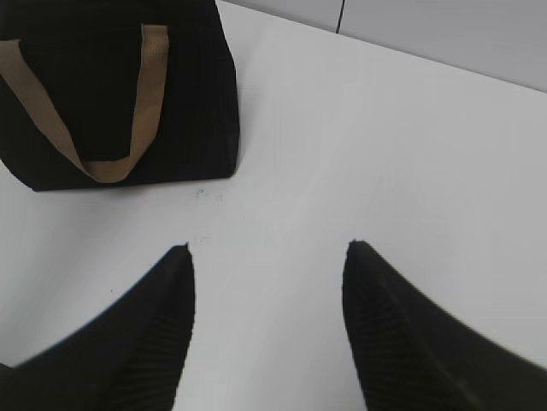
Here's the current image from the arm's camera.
How far does the surface at (72,157) sit from the tan handle located at (149,98)?
A: 54 mm B: 28 mm C: 103 mm
C
Between the surface at (65,303) and the surface at (514,314), what's the distance?
A: 296 mm B: 478 mm
B
Estimate how far the surface at (221,128) lies from the surface at (202,260) in the physical scene.
A: 148 mm B: 48 mm C: 85 mm
A
How far does the camera sit from the surface at (74,25)?
A: 615 mm B: 366 mm
B
Estimate the true distance between the surface at (203,225) and the surface at (74,25).
A: 238 mm B: 350 mm C: 514 mm D: 162 mm
A
